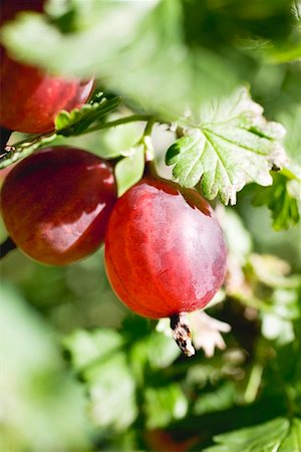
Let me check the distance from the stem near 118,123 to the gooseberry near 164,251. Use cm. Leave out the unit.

2.4

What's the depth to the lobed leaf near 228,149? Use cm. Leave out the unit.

16.8

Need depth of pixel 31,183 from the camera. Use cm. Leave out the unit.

16.9

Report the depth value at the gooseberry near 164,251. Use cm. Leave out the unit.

15.8

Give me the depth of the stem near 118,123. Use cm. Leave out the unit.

17.1

